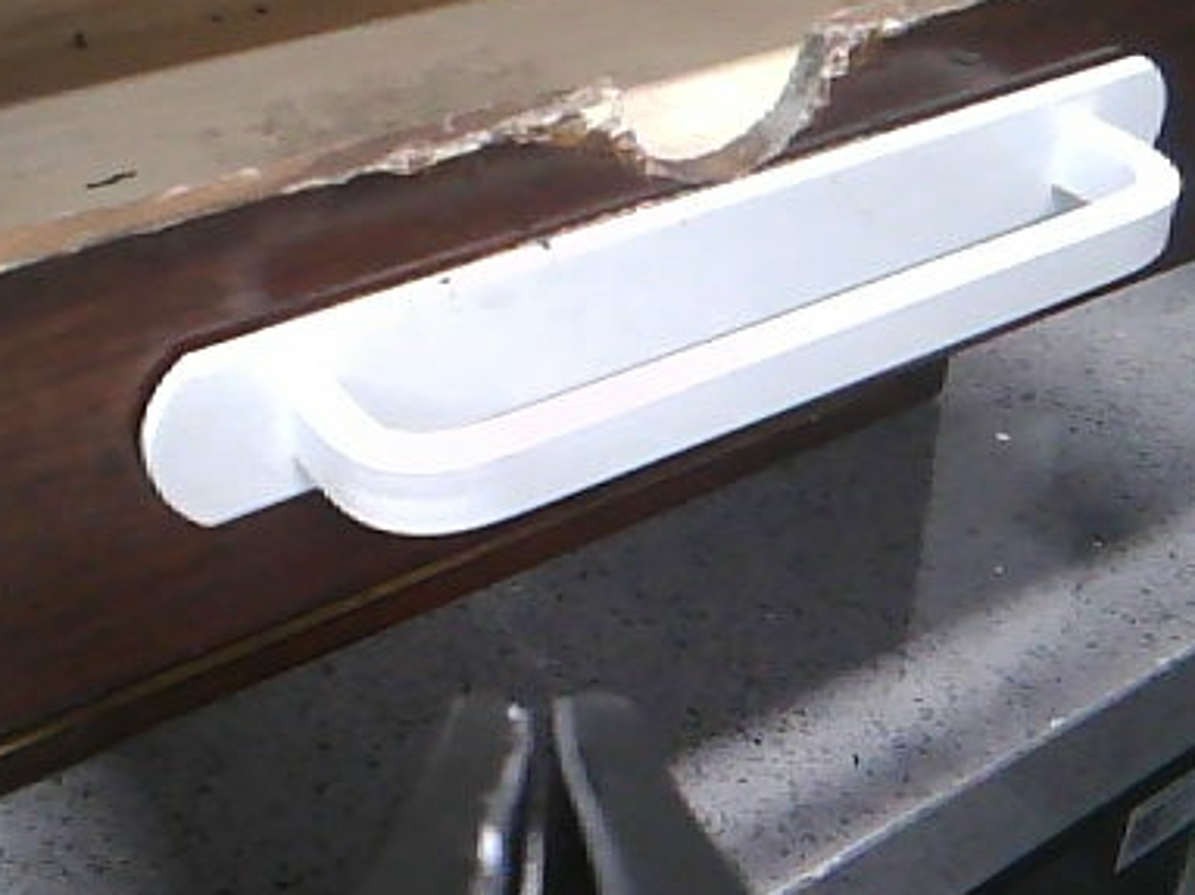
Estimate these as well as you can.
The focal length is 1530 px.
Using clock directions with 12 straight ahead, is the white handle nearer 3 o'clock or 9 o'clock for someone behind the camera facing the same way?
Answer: 3 o'clock
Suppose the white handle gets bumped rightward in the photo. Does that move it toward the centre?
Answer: no
